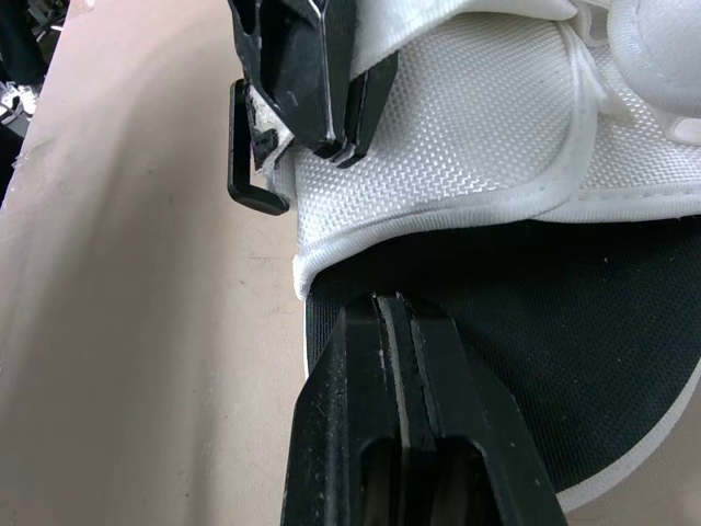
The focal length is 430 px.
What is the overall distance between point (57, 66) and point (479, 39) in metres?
0.28

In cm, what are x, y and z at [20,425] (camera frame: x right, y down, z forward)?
(-10.2, 5.0, 13.1)

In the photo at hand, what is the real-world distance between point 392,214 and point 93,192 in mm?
159

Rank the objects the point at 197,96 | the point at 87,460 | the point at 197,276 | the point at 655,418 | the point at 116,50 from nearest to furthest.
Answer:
the point at 655,418 → the point at 87,460 → the point at 197,276 → the point at 197,96 → the point at 116,50

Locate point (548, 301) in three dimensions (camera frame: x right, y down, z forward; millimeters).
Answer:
(42, 8, 90)

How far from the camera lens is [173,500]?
0.11 meters

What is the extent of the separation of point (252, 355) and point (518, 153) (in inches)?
3.55

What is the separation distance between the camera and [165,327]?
139mm

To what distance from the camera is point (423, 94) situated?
95 mm

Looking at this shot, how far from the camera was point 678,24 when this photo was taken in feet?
0.25

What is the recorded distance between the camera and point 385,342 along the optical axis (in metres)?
0.07

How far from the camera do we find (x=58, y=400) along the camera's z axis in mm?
133

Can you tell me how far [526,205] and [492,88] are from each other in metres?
0.03

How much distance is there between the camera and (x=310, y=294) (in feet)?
0.34

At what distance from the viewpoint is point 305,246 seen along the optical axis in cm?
9.4

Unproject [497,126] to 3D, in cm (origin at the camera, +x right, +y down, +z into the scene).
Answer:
(3.2, -3.0, 9.2)

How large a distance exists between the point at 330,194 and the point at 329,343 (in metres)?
0.04

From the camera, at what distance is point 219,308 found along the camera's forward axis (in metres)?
0.14

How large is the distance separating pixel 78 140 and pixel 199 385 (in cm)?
15.8

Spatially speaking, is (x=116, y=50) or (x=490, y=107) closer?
(x=490, y=107)

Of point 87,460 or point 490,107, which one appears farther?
point 87,460

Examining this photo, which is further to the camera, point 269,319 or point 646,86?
point 269,319

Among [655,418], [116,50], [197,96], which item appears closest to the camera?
[655,418]
